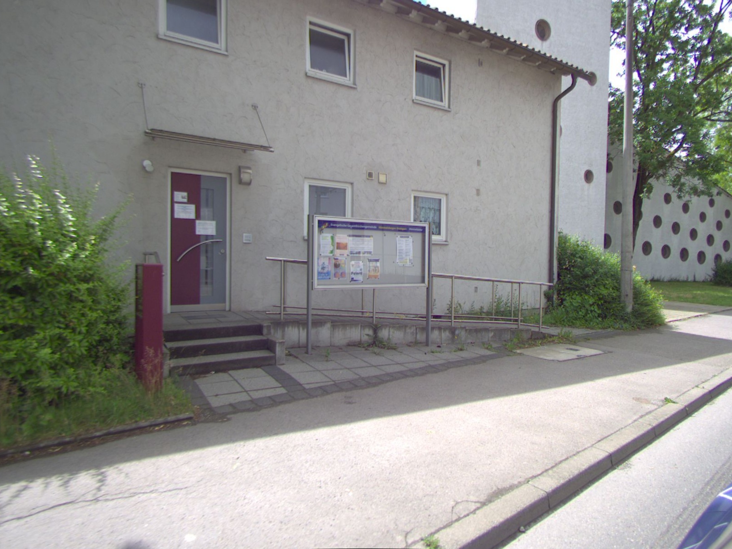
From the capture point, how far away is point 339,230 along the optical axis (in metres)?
6.51

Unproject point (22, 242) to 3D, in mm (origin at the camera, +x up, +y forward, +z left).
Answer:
(236, 3527, 2657)

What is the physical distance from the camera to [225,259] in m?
7.38

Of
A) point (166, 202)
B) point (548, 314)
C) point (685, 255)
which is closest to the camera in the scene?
point (166, 202)

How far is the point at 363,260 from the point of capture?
22.1 feet

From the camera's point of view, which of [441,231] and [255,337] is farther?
[441,231]

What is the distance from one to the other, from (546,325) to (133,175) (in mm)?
7431

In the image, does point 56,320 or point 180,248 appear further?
point 180,248

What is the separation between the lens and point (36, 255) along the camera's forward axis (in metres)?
3.56

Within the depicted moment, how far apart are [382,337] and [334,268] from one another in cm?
143

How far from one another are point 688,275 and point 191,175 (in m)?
37.6

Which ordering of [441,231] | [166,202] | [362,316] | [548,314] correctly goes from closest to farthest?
1. [166,202]
2. [362,316]
3. [441,231]
4. [548,314]

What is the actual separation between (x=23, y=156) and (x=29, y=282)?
333cm

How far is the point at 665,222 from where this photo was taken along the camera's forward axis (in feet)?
106

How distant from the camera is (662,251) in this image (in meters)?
32.4

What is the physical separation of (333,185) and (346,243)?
208 cm

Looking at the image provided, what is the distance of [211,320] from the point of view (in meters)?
6.37

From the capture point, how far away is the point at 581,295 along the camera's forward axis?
10654mm

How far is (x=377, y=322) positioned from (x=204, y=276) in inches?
112

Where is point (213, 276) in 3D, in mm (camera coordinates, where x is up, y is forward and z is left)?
(-33, 7294, 2440)

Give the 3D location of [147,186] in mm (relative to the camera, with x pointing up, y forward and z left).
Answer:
(1235, 6633, 3197)

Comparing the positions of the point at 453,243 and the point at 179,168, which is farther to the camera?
the point at 453,243

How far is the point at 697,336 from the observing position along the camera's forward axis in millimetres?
9321
